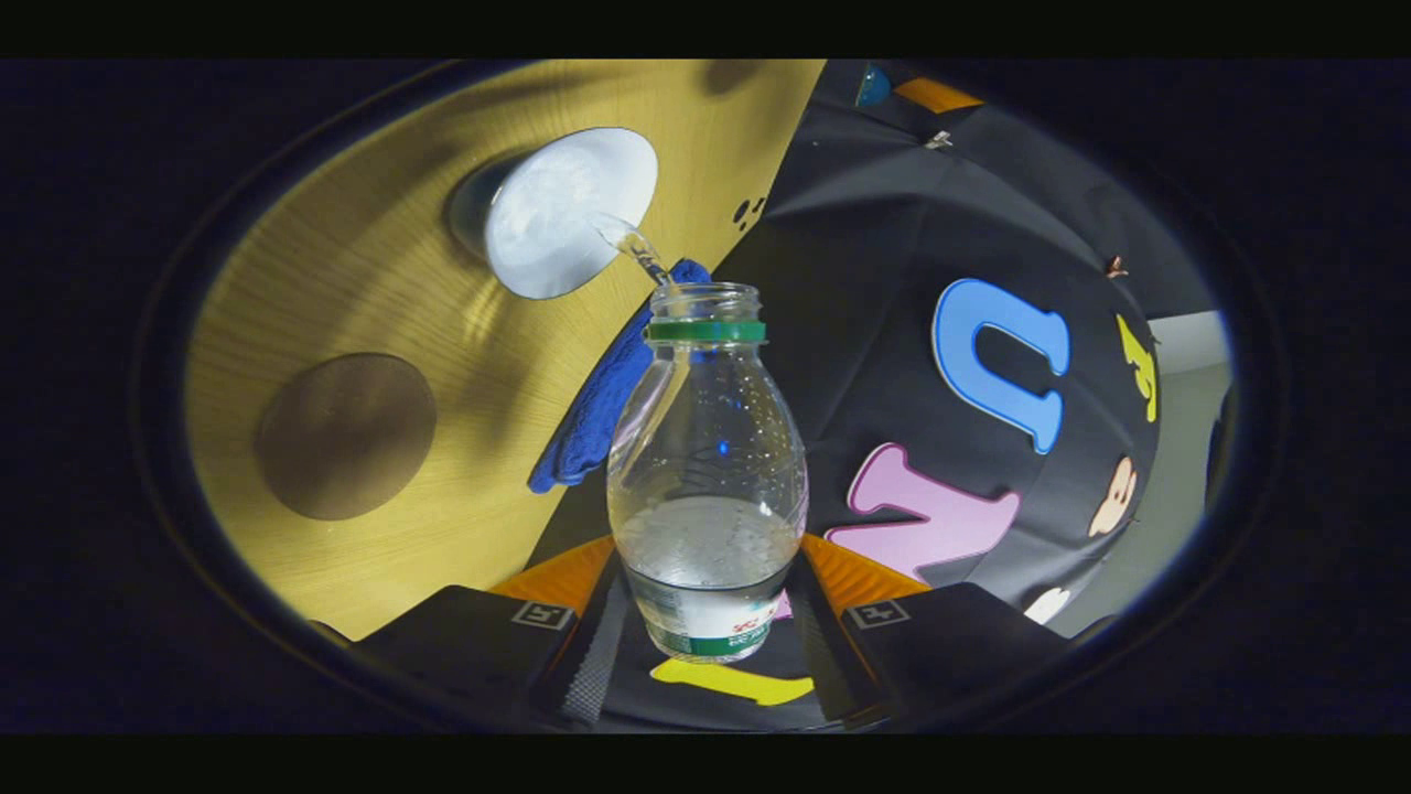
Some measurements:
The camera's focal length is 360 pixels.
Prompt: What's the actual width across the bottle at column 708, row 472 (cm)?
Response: 6.0 centimetres

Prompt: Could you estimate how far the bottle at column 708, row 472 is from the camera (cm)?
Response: 9.6 centimetres

